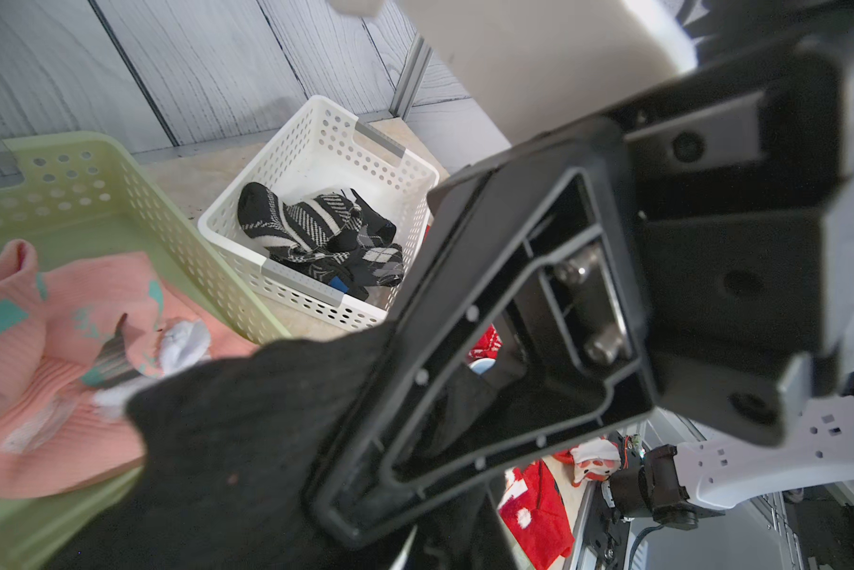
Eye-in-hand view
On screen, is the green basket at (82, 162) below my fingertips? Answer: no
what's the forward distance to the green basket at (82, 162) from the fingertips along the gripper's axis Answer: 25 centimeters
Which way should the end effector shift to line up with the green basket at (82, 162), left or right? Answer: left
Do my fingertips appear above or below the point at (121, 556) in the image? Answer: above
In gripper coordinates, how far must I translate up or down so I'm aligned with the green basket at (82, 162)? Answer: 6 centimeters up
